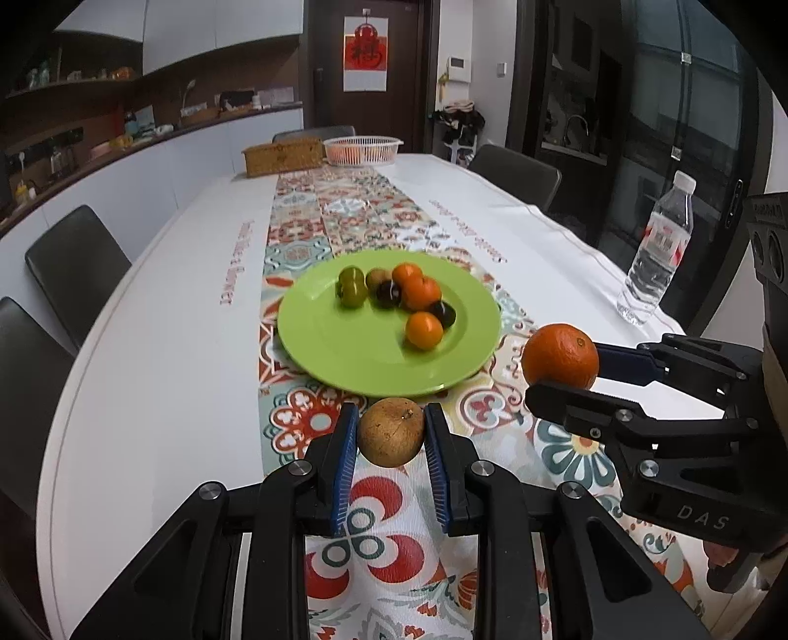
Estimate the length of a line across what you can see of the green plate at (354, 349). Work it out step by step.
Actual size ≈ 21.0 cm
Edge pixels: (278, 323), (499, 323)
Size in the image = 499 − 278 = 221 px
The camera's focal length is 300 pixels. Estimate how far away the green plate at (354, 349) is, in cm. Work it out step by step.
Distance = focal length × actual size ÷ size in the image = 300 × 21.0 ÷ 221 = 28.5 cm
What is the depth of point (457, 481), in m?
0.073
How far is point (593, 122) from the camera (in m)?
1.931
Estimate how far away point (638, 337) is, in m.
0.304
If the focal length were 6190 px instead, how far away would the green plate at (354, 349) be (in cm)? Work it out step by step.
Distance = focal length × actual size ÷ size in the image = 6190 × 21.0 ÷ 221 = 588.2 cm
